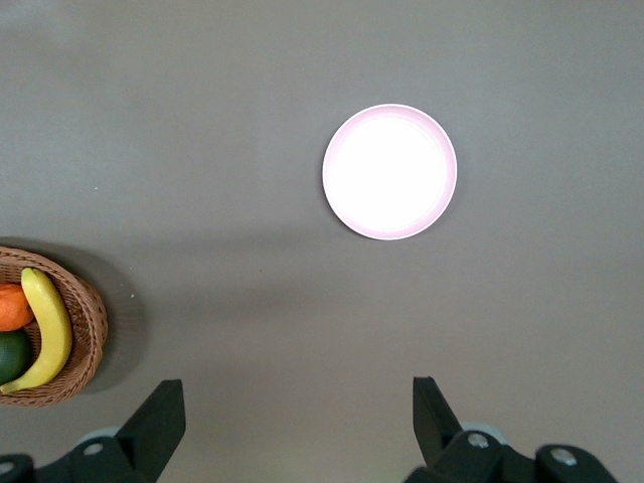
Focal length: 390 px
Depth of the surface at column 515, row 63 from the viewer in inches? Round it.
22 inches.

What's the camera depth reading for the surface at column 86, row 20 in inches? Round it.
22 inches.

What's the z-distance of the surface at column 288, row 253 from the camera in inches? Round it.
24 inches.

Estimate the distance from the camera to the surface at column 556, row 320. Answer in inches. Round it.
24 inches.

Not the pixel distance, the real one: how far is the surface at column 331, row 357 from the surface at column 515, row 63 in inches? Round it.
21 inches.

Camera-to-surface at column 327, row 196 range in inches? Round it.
23 inches.

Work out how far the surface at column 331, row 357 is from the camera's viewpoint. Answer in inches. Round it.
25 inches.

